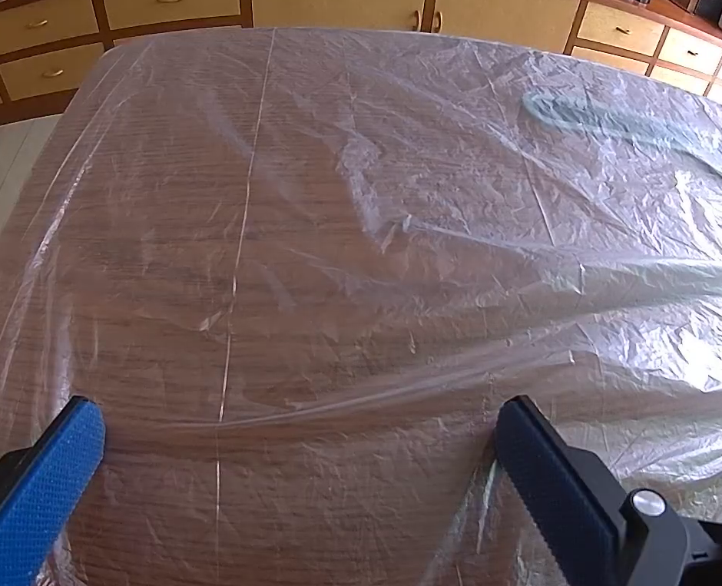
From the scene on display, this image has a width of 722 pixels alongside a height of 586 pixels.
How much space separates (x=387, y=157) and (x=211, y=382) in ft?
0.333

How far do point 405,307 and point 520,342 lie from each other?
0.115 feet

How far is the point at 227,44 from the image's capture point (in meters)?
0.208

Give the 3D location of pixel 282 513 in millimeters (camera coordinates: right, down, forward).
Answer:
(-17, 50, 98)

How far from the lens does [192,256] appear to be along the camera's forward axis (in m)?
0.134

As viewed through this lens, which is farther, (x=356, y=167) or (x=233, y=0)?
(x=233, y=0)

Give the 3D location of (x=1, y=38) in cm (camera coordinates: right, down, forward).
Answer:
(-115.2, -84.7, 105.1)

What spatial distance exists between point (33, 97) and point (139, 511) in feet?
5.728

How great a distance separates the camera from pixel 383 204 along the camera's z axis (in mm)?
154

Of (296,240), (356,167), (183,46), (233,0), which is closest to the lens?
(296,240)

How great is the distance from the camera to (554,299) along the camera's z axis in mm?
140

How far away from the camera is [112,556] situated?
85mm

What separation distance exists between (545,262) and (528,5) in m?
1.588

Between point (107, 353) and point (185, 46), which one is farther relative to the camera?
point (185, 46)

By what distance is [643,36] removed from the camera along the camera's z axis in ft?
4.647

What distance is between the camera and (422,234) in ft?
0.486

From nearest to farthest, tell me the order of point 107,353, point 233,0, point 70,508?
point 70,508
point 107,353
point 233,0

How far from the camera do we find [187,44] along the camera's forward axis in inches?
8.16

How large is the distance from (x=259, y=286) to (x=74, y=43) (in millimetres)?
1574

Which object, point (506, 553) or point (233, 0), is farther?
point (233, 0)

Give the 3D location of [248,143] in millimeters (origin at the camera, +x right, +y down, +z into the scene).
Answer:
(-41, -55, 164)

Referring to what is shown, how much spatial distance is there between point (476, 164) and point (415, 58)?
3.18 inches

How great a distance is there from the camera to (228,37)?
0.213 meters
